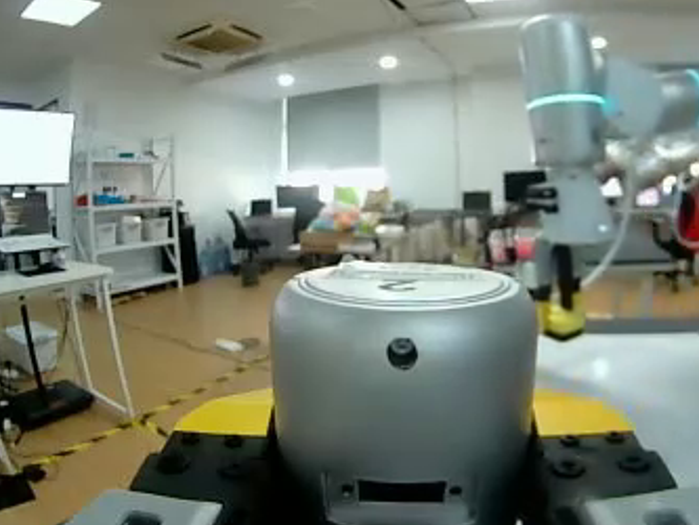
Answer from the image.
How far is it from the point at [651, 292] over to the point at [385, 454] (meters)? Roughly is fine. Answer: ~1.71m
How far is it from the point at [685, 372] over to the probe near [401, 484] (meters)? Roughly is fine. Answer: ~0.62m
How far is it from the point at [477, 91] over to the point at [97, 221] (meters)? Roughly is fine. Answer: ~4.56m
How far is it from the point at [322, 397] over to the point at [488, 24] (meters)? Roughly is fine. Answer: ~4.21m
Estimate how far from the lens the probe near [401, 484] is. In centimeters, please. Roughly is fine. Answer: ~7cm
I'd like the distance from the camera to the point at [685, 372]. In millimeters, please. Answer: ~481mm
